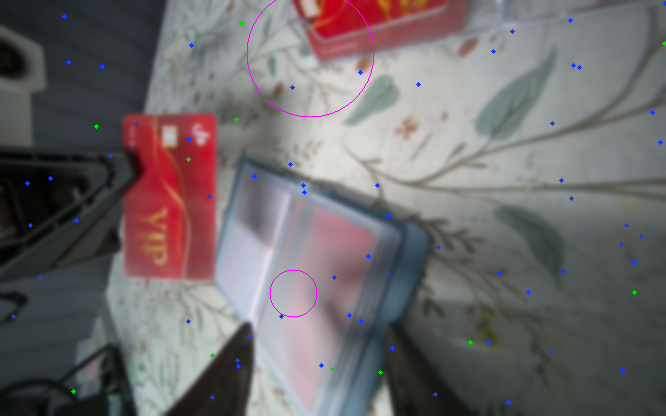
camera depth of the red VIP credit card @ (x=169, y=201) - 5.1 inches
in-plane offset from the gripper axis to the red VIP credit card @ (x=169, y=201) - left by 3.2 inches / up by 1.2 inches
